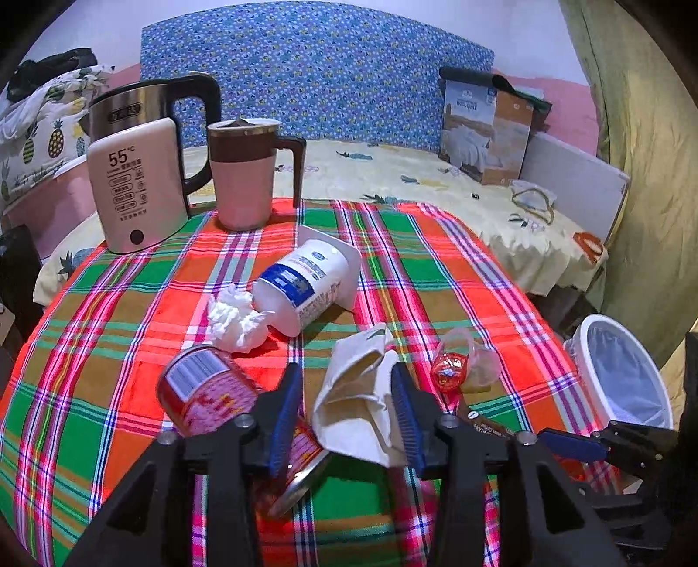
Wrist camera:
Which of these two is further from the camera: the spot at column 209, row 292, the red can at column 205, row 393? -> spot at column 209, row 292
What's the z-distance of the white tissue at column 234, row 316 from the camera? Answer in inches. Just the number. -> 6.4
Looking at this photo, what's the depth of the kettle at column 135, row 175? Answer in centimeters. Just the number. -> 21.8
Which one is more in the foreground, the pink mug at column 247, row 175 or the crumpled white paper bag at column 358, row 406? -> crumpled white paper bag
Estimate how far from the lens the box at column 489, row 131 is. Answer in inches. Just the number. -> 35.9
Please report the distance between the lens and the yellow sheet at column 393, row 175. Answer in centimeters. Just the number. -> 88.3
